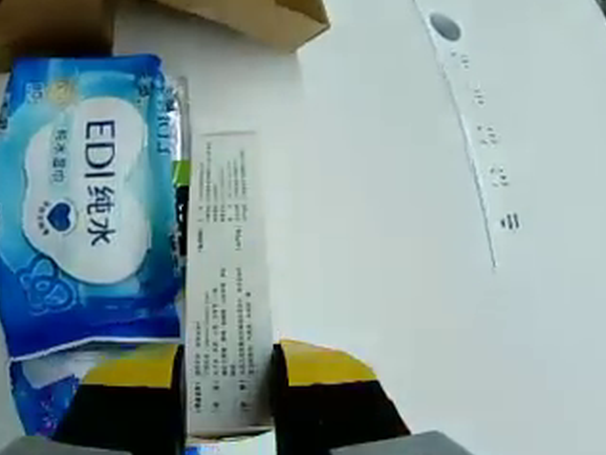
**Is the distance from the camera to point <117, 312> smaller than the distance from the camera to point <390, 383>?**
yes

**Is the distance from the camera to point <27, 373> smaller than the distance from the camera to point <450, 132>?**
yes

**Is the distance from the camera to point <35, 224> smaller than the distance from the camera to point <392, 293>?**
yes

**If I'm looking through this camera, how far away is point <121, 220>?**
About 0.199 metres.

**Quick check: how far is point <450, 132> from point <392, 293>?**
The distance is about 0.154 metres.

